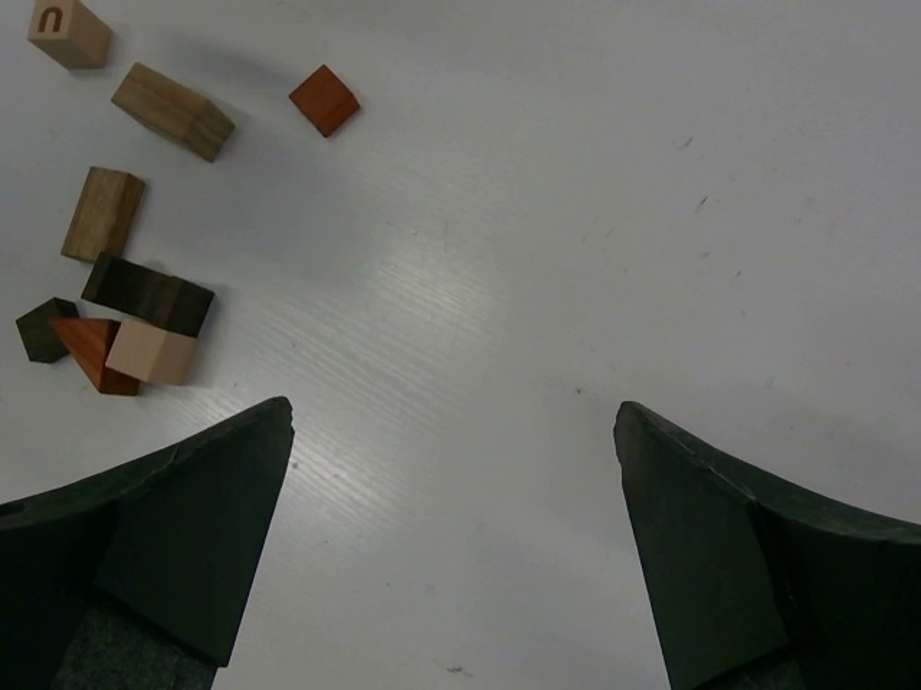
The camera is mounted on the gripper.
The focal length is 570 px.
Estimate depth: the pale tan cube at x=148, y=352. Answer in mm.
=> 308 mm
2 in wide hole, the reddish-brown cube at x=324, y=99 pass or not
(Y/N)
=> Y
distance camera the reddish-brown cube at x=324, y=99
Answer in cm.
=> 33.4 cm
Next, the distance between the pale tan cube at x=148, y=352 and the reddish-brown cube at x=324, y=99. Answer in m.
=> 0.176 m
